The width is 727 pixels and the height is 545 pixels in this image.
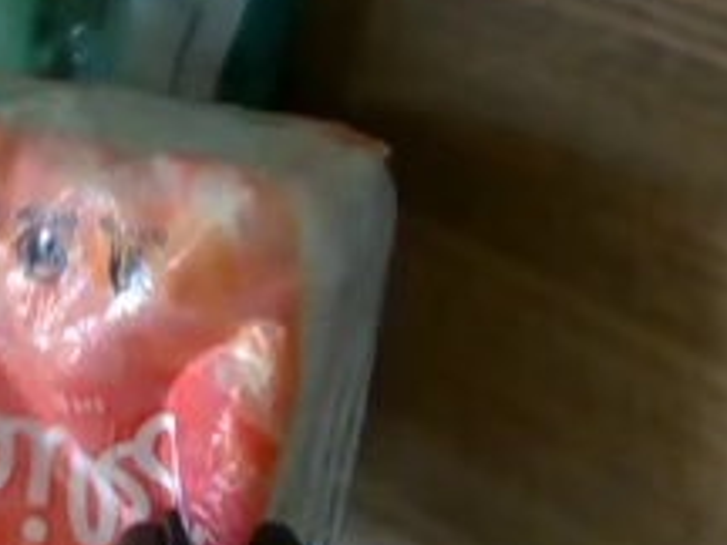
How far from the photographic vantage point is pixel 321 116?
125 millimetres

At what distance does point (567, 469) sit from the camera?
0.405 ft

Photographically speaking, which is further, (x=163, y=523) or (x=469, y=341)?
(x=469, y=341)

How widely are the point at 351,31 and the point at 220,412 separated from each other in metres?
0.054

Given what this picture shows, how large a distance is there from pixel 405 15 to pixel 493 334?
3.6cm

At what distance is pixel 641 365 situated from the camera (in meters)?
0.116

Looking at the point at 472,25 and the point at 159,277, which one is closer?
the point at 159,277

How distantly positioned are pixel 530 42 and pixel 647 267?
2.5 centimetres

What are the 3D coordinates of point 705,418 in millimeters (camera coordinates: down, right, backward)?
(14, 33, -115)

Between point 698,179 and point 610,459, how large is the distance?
32 mm

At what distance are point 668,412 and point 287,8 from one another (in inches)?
2.27

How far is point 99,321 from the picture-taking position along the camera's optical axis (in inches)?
3.44

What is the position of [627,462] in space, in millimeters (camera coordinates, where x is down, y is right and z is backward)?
(19, 27, -120)

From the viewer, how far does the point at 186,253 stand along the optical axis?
0.083m

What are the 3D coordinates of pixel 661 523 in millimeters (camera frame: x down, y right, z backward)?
(25, 30, -120)

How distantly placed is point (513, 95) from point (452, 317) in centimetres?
2.6

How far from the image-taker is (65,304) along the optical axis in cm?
8.8

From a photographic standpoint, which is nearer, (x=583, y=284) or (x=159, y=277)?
(x=159, y=277)

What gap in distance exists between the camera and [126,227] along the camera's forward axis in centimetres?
8.5

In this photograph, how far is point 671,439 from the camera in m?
0.117

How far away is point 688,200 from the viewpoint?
10.9 cm
